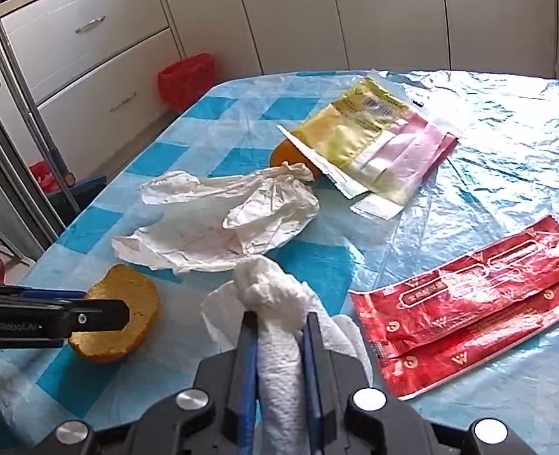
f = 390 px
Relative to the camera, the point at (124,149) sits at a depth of 1.41 m.
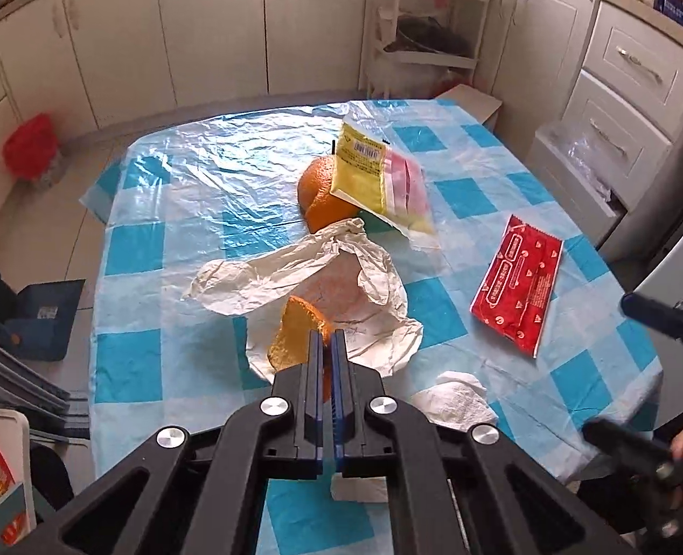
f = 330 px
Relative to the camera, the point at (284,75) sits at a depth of 1.08 m.
